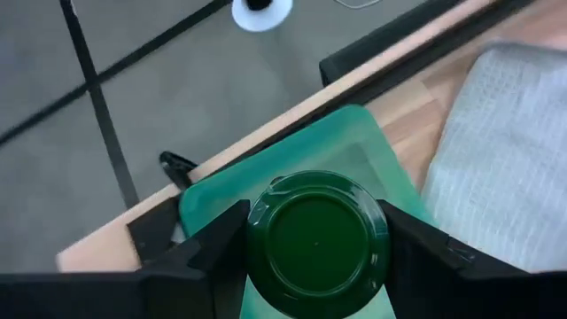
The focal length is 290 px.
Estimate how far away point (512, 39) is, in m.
0.29
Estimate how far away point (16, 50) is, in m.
1.70
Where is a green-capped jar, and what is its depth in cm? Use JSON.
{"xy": [317, 229], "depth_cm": 8.4}
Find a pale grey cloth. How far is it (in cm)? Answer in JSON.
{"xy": [494, 190], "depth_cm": 24.8}
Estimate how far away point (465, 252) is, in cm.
6.6
